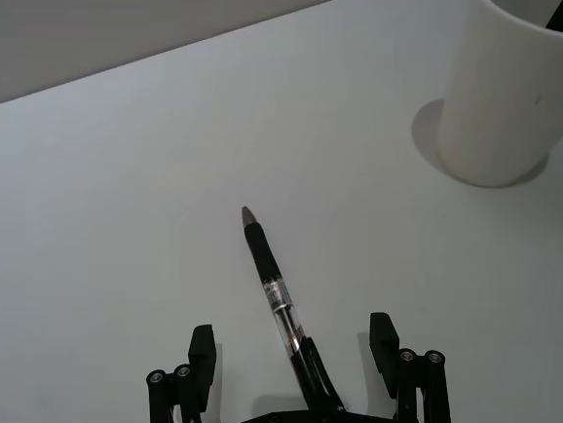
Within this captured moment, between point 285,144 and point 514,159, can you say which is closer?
point 514,159

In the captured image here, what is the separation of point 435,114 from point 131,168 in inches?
9.78

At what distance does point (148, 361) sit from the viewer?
0.21 m

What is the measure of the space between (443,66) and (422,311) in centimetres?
24.5

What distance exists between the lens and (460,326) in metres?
0.22

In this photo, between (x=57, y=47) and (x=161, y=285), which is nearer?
(x=161, y=285)

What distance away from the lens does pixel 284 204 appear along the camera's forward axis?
0.27 m

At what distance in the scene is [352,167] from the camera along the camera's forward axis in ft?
0.95

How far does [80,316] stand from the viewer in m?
0.22

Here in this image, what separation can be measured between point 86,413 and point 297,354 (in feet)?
0.37

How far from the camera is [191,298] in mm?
228

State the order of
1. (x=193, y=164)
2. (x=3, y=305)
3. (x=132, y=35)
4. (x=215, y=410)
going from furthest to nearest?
(x=132, y=35) > (x=193, y=164) > (x=3, y=305) > (x=215, y=410)

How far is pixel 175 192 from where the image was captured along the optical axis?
0.888 ft

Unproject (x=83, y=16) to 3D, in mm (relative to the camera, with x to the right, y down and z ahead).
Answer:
(-162, -159, 304)

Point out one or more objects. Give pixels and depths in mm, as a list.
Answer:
- white table [110, 219]: 257 mm
- pen holder [508, 93]: 199 mm

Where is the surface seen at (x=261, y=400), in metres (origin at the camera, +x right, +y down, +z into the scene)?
(-0.010, 0.097, 0.199)

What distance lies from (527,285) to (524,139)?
0.09m

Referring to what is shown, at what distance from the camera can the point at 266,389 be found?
20.1 centimetres
